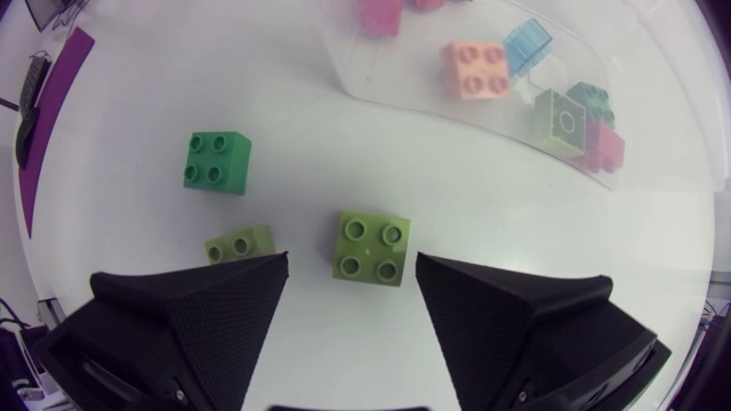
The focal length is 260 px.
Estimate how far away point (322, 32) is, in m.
0.15
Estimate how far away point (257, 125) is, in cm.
14.1
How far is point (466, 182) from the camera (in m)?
0.13
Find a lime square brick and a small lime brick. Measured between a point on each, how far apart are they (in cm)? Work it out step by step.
Lime square brick: at (371, 247), depth ≈ 11.2 cm
Small lime brick: at (239, 244), depth ≈ 11.6 cm
Gap across the image ≈ 6.4 cm
Depth gap = 11.6 - 11.2 = 0.4 cm
Straight-line distance = √(gap across the image² + depth gap²) = √(6.4² + 0.4²) = 6.4 cm
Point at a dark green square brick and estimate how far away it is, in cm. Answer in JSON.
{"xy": [217, 162], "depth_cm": 12.0}
